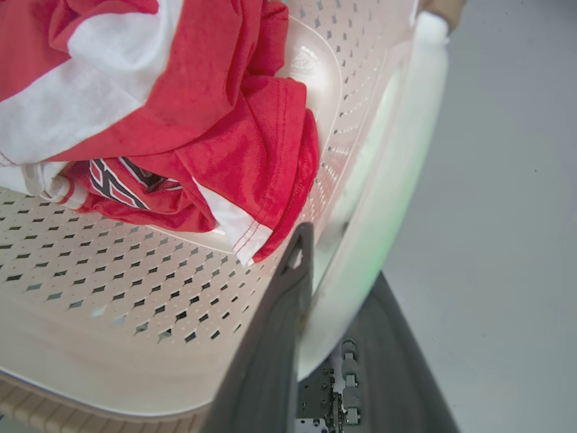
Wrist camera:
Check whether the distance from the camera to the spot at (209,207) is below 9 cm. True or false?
False.
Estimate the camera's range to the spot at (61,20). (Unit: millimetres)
~170 mm.
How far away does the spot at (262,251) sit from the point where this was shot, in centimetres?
~24.3 cm.
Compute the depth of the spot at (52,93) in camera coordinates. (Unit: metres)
~0.183 m.
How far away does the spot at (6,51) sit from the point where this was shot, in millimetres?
~177 mm.
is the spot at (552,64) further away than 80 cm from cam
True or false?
False.
